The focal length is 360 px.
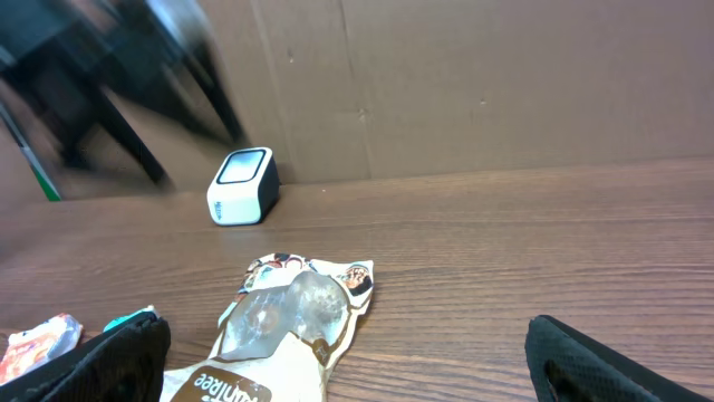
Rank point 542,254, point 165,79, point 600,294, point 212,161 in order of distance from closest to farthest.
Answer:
point 165,79
point 600,294
point 542,254
point 212,161

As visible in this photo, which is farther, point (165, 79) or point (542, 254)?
point (542, 254)

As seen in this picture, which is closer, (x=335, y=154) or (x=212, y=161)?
(x=335, y=154)

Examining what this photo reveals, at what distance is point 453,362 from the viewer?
289 millimetres

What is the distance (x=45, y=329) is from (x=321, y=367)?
308 millimetres

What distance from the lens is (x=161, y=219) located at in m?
0.66

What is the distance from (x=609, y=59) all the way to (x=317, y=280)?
485 millimetres

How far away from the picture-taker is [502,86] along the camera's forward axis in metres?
0.53

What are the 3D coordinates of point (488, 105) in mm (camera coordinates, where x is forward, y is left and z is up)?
(550, -205, 143)

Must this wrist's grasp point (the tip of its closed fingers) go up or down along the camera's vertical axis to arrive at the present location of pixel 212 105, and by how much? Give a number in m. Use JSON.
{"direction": "up", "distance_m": 0.091}

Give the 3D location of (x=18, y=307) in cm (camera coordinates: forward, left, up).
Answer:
(47.6, 44.5, -14.3)

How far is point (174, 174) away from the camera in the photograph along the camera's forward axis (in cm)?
77.7

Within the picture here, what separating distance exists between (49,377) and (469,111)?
1.885 feet

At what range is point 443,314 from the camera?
33.7cm

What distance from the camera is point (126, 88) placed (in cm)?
18.4

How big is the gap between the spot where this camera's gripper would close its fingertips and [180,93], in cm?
16.5

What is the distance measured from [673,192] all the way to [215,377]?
0.55 metres

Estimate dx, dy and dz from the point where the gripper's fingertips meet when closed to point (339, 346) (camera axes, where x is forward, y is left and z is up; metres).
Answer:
(0.222, 0.012, -0.094)

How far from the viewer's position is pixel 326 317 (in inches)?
12.86

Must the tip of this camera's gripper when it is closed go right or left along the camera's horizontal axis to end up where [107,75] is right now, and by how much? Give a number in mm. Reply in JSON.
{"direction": "left", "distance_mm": 128}

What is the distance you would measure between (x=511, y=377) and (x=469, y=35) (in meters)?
0.44

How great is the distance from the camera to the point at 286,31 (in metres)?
0.57

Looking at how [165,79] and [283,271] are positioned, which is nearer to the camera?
[165,79]

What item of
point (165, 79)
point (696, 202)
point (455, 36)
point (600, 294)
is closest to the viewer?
point (165, 79)

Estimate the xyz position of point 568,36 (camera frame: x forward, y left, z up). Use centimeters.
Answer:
(48.3, -28.9, 22.0)

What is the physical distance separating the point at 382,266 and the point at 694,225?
0.34 metres

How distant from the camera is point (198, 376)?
0.27m
